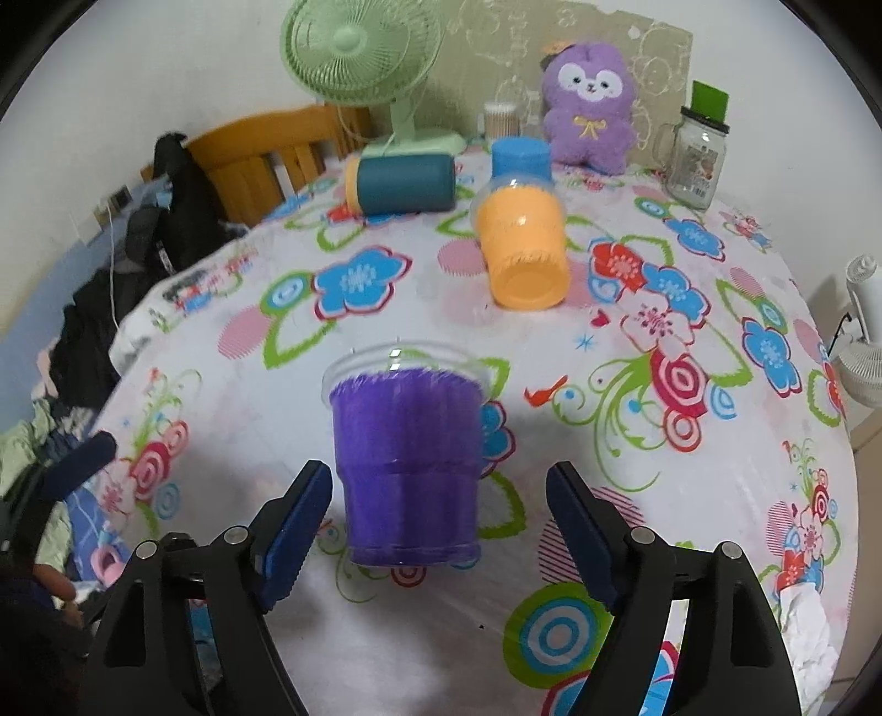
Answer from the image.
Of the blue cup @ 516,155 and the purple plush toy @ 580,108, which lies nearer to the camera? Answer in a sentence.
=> Of the blue cup @ 516,155 and the purple plush toy @ 580,108, nearest the camera position is the blue cup.
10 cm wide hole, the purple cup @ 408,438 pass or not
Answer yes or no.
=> yes
